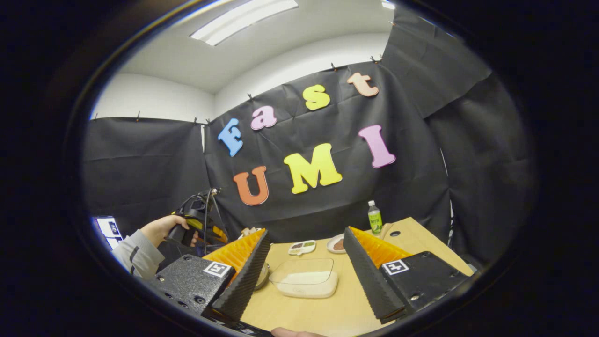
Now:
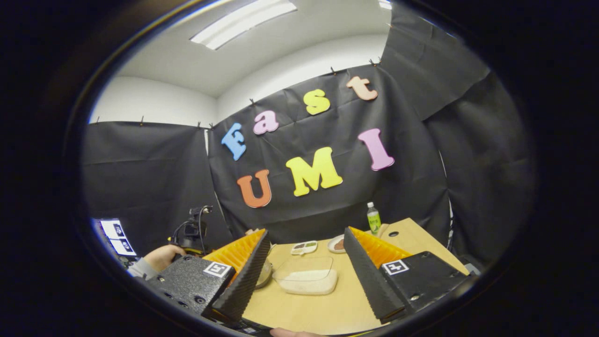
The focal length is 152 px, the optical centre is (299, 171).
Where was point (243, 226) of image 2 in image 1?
[239, 225]
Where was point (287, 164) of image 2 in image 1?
[285, 160]
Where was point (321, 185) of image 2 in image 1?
[320, 182]
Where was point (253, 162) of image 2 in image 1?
[250, 158]
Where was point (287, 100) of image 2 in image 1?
[286, 96]
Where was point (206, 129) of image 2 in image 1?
[202, 125]
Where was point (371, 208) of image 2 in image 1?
[372, 207]
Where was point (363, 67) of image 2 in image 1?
[364, 63]
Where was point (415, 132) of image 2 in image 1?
[417, 129]
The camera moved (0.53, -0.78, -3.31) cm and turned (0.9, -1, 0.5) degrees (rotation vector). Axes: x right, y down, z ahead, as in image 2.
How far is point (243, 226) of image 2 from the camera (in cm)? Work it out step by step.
Same point in image 1: (239, 225)
Lens distortion: too large to triangulate
Depth by eye ≈ 113.0 cm
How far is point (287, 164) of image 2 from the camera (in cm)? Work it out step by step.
Same point in image 1: (285, 160)
Lens distortion: small
Corrected for the turn = (285, 160) rotated by (-0.9, 1, -0.5) degrees = (288, 163)
Disparity in x = 288 - 287 = 1 px, too small to triangulate
Depth by eye ≈ 108.0 cm
